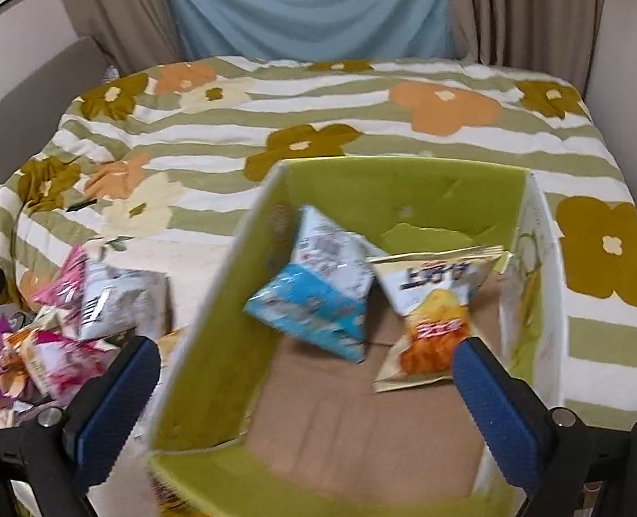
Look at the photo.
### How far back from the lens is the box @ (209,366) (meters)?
0.266 meters

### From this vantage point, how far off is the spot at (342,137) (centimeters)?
81.9 centimeters

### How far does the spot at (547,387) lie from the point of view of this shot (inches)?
6.7 inches

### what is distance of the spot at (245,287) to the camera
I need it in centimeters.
30.2 centimeters

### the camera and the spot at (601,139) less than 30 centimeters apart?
no

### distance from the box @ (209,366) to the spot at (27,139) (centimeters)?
136.6 centimeters

